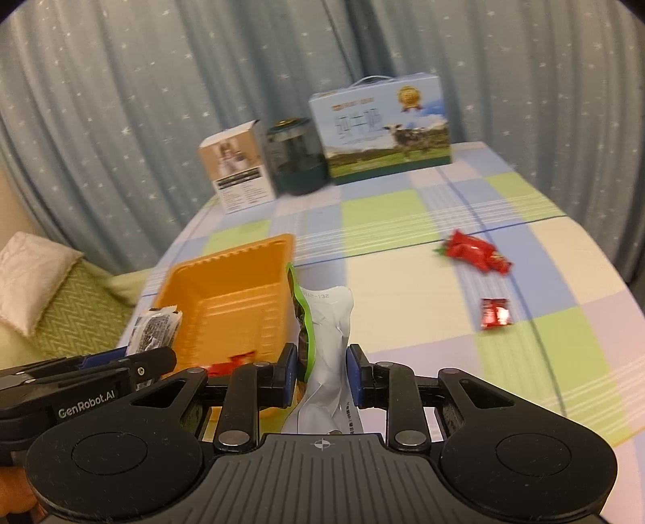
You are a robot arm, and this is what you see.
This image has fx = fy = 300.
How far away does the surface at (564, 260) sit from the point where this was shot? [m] 0.316 meters.
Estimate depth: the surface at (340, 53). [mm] 579 millimeters.
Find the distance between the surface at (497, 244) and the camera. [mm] 381 millimeters.
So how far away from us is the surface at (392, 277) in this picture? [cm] 39.7 centimeters.
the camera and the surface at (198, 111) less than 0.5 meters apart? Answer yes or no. No.
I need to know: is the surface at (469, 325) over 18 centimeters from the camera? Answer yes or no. Yes.
